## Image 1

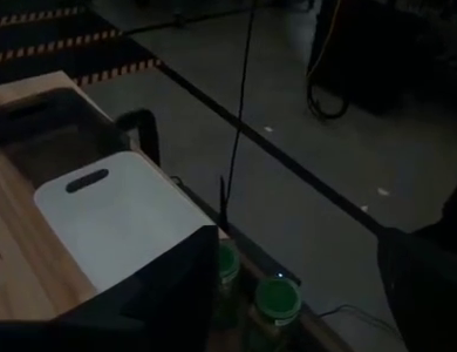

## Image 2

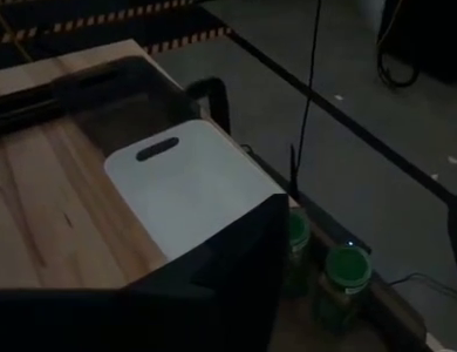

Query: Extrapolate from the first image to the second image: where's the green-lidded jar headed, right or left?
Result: Right
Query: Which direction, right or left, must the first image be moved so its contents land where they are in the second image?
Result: Right
